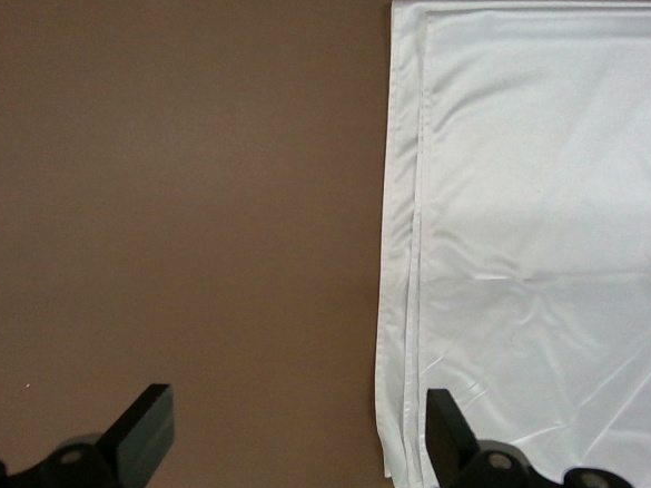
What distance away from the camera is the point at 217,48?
566mm

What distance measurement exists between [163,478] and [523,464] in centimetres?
70.7

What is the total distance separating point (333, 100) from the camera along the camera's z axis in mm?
574

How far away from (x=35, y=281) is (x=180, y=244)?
0.222 m

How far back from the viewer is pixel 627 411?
635 millimetres

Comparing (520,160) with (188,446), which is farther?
(188,446)

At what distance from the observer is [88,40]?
56.7cm

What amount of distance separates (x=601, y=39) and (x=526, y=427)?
55.0cm

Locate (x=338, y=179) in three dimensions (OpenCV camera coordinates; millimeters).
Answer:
(18, -87, 590)

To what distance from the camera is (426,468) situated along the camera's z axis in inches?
25.40

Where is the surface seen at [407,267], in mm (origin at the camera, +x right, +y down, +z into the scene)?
(116, 34, 605)

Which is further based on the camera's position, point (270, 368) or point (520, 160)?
point (270, 368)

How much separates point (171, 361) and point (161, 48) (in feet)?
1.431

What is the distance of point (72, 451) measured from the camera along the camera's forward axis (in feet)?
0.350

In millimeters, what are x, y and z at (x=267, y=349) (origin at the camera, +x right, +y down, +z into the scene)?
(-84, 154, 630)

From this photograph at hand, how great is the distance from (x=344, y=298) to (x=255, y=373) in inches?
6.88

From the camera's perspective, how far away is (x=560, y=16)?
21.63 inches

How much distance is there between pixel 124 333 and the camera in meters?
0.629

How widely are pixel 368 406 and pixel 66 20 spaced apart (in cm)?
67.5

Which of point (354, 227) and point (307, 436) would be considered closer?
point (354, 227)

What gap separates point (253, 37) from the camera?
1.849 ft
